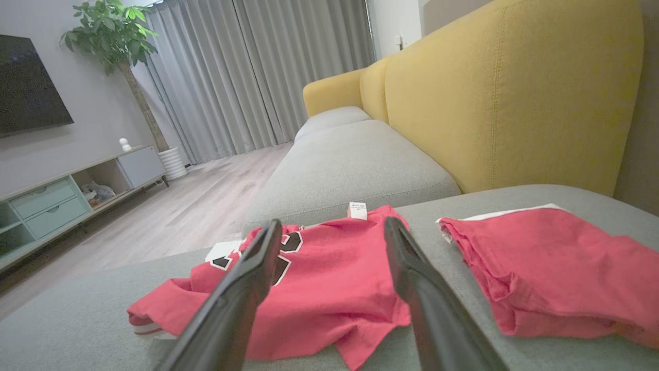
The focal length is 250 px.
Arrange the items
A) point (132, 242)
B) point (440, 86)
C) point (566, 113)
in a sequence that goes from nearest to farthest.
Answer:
point (566, 113) < point (440, 86) < point (132, 242)

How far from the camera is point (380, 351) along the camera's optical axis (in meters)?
0.209

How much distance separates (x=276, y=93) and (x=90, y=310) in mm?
3444

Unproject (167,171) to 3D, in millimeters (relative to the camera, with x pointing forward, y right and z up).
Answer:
(2958, -1903, 406)

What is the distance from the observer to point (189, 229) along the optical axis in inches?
61.58

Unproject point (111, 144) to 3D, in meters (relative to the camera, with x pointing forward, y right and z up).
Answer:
(2.555, -2.244, 0.638)

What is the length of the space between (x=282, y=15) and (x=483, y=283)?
3.713 meters

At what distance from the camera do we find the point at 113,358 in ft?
0.871

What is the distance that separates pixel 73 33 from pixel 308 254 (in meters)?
3.521

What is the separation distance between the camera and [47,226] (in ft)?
5.288

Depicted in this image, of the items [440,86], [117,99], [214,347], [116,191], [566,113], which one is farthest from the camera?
[117,99]

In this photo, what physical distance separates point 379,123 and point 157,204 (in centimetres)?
207.0

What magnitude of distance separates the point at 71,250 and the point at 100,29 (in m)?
2.178

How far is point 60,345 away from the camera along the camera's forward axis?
306mm

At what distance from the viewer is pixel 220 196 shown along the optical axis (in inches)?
80.27

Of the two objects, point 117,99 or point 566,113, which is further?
point 117,99

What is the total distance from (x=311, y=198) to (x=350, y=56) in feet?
10.372

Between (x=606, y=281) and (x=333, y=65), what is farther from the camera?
(x=333, y=65)

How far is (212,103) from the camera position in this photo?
11.239ft

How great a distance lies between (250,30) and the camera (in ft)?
10.053

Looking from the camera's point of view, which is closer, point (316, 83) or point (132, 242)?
point (132, 242)

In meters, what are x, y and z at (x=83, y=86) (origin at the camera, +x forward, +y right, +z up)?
(2.343, -2.377, 1.162)

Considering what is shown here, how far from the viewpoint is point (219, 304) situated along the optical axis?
0.230 ft
